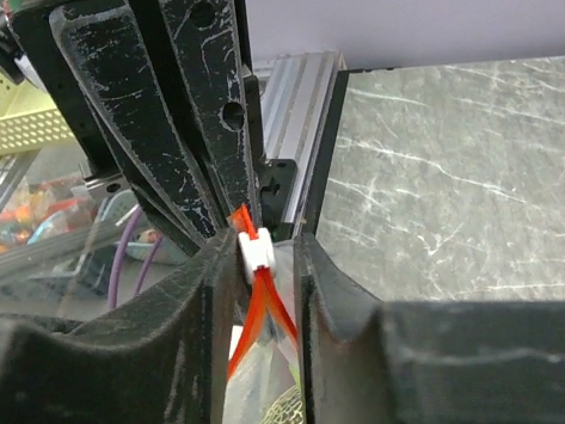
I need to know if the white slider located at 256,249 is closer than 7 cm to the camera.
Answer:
no
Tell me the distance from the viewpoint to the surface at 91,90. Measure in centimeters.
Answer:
13 cm
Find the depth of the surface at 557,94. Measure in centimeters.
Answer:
50 cm
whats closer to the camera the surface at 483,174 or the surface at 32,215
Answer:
the surface at 483,174
